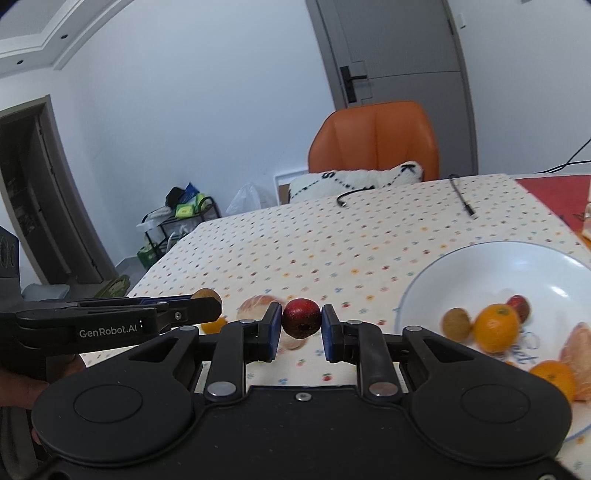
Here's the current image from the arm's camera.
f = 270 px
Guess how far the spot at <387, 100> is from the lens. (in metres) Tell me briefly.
Close to 1.44 meters.
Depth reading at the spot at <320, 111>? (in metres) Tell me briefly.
Close to 1.55 meters.
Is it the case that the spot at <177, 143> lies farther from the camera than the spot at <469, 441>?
yes
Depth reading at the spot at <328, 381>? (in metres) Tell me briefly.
About 0.20 meters from the camera.
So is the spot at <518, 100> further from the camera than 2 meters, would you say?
no
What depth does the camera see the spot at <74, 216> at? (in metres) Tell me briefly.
Estimated at 2.01 meters.
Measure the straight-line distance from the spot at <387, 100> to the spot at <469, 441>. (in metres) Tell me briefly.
Straight line: 1.73 meters.
